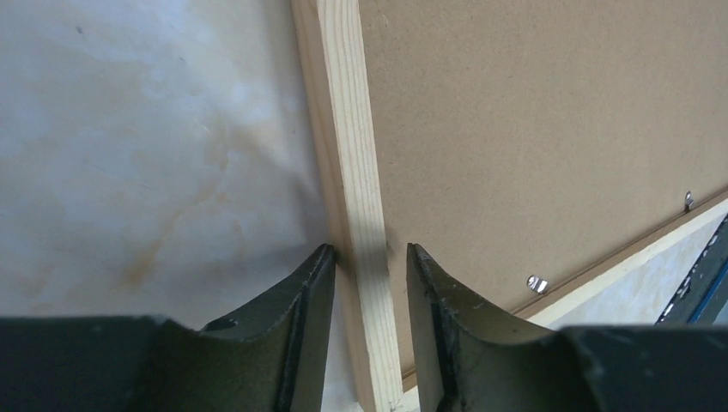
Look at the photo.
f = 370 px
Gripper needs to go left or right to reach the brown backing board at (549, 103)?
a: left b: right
b
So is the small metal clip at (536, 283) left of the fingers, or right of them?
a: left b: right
b
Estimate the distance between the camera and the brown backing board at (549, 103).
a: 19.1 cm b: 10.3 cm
a
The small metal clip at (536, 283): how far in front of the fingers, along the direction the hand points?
2.9 cm.
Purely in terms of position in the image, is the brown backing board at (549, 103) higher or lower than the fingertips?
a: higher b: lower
a
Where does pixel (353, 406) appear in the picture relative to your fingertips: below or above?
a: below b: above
a
